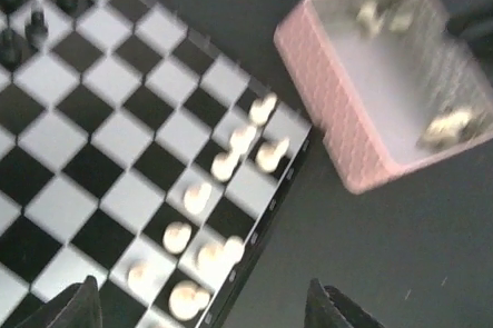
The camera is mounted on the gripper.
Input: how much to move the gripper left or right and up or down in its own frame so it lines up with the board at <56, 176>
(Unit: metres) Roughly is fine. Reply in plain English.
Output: The in-plane displacement from the gripper axis to the board at <56, 176> amounts to 0.09 m to the left and 0.06 m down.
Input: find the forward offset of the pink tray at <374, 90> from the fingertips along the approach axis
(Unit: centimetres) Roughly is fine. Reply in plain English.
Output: Along the gripper's pointing direction, the pink tray at <374, 90> lies ahead of the fingertips by 35 cm.
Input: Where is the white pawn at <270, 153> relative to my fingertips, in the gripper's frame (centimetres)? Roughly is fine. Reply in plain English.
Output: The TCP reaches the white pawn at <270, 153> after a tool-frame translation of 5 cm to the right, 7 cm down and 22 cm forward.
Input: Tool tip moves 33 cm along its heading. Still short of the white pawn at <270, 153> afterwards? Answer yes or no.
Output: No
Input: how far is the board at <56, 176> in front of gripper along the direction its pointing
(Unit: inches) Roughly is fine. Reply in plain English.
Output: For the fingertips to be even with the board at <56, 176>, the arm must advance 7 in.
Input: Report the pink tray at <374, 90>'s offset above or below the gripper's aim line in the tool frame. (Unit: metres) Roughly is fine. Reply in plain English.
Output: The TCP, moving up or down in the tool frame to center on the pink tray at <374, 90>, needs to go 0.06 m down.
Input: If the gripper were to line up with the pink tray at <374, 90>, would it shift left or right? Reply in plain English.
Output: To line up with the pink tray at <374, 90>, the gripper must shift right.
